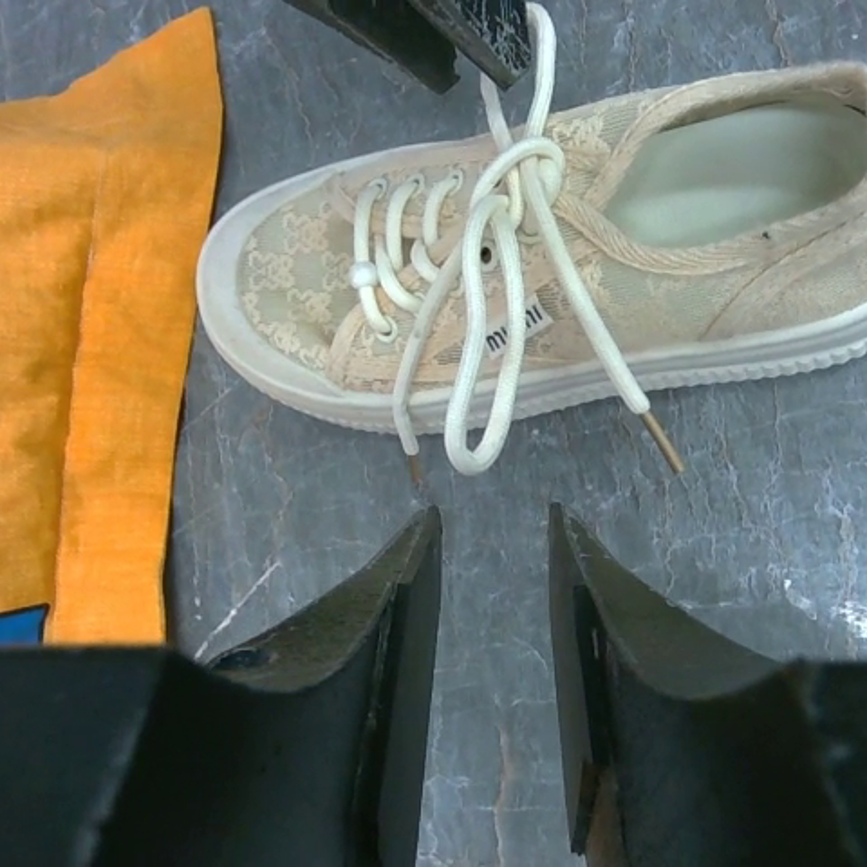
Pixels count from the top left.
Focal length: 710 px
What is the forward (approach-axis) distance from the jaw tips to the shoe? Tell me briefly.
4 inches more.
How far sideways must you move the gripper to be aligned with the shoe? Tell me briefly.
That's 3 inches right.
